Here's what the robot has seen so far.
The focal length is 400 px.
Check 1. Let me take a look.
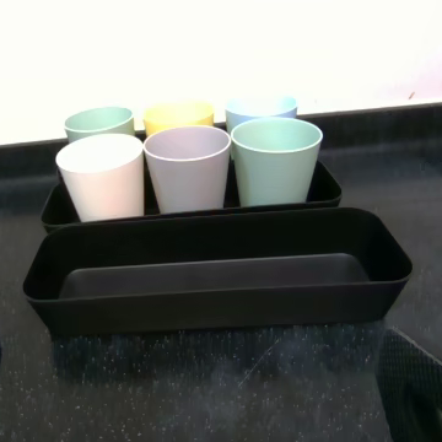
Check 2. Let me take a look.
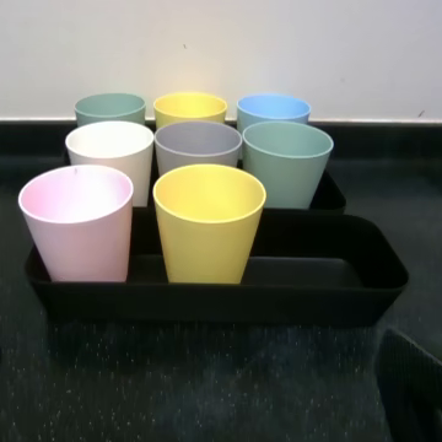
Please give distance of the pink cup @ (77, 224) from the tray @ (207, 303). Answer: The distance is about 10.1cm.
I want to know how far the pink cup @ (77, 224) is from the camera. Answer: About 24.7cm.
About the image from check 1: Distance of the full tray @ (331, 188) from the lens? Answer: Estimated at 35.4cm.
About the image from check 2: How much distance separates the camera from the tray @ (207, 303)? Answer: About 26.9cm.
